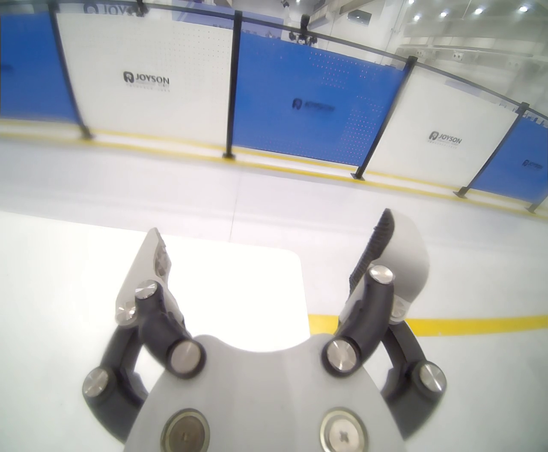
depth order the point at (86,204) vs the point at (124,98) - farther: point at (124,98)
depth of the point at (474,54) (m): 1.67
point-to-point distance the point at (86,204)–the point at (225,85) (m): 1.38
camera range to the point at (329,165) (m): 2.18
the point at (225,85) distance to camera (m): 1.69
